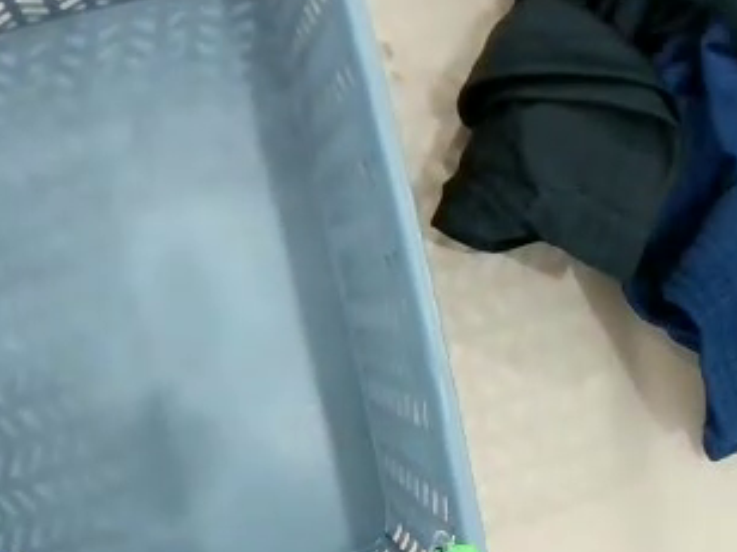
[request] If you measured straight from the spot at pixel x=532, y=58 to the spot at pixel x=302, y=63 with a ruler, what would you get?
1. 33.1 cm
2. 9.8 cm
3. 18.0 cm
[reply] 2. 9.8 cm
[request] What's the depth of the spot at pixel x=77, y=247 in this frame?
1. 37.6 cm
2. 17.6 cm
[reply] 1. 37.6 cm
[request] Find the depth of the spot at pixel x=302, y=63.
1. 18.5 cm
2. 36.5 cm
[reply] 2. 36.5 cm
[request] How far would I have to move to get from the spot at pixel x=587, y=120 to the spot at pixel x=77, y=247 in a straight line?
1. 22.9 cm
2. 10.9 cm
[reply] 1. 22.9 cm
